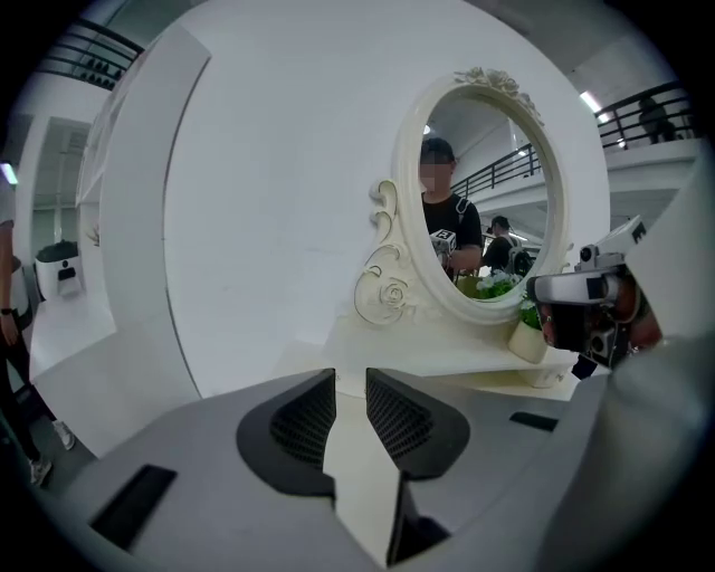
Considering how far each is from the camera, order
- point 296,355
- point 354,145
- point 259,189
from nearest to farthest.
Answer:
point 354,145 → point 259,189 → point 296,355

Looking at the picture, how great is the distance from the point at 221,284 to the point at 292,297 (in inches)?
9.77

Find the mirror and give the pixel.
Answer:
(492,202)

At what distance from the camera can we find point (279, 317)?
1.438 ft

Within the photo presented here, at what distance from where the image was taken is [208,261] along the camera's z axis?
0.42 m

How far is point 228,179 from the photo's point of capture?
0.36 m

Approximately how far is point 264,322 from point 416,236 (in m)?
0.46

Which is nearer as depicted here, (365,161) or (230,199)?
(365,161)

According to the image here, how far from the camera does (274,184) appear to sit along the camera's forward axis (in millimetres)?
356

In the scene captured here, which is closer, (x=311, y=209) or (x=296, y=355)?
(x=311, y=209)

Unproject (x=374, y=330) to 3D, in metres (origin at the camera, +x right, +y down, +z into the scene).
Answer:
(0.044, 0.102, 0.383)

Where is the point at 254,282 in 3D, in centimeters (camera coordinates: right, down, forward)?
(-27.9, -1.2, 42.1)

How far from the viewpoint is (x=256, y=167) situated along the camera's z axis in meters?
0.35

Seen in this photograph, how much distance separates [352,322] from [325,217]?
0.25m

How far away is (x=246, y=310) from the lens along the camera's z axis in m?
0.45

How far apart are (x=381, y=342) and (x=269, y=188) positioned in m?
0.47

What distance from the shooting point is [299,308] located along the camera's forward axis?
42.4 centimetres

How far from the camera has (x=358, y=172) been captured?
1.084 ft
